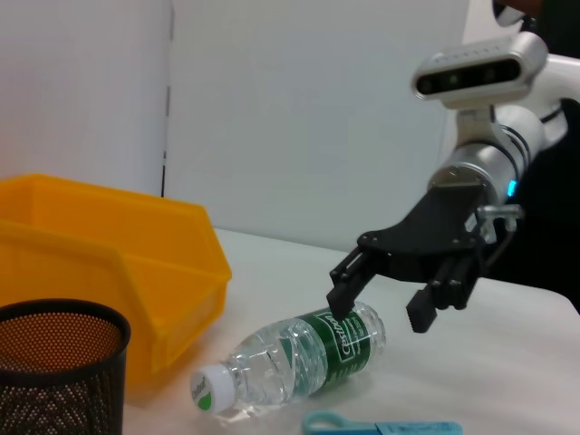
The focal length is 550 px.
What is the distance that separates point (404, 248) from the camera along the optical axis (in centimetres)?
36.8

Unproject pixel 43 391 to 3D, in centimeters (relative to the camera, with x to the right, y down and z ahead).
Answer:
(-11.2, 8.0, 26.0)

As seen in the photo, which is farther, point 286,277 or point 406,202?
point 406,202

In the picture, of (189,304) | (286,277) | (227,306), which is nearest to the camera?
(189,304)

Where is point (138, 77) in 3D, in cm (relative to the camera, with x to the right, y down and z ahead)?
(-19.2, -18.8, 73.3)

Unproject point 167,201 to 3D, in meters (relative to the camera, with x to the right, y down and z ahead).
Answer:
(-0.107, -0.017, 0.509)

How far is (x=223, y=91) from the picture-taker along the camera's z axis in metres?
0.810

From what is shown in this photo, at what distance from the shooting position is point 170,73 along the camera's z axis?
32.21 inches

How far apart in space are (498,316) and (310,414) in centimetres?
32.7

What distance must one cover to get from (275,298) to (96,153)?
0.278m

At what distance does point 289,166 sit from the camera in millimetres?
818

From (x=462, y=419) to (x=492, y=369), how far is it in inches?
4.00

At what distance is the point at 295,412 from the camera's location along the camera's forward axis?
0.421 meters

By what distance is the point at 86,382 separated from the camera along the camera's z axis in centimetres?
27.1

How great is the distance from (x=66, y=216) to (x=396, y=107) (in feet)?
1.493

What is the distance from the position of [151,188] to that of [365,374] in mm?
481

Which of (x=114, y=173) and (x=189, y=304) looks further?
(x=114, y=173)

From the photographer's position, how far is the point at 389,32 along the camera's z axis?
2.427 feet

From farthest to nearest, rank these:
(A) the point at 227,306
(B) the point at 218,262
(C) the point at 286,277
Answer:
(C) the point at 286,277, (A) the point at 227,306, (B) the point at 218,262

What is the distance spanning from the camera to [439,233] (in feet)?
1.227

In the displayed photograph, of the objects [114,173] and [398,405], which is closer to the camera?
[398,405]

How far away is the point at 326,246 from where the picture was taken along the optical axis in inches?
32.96

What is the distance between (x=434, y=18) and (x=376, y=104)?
0.426ft
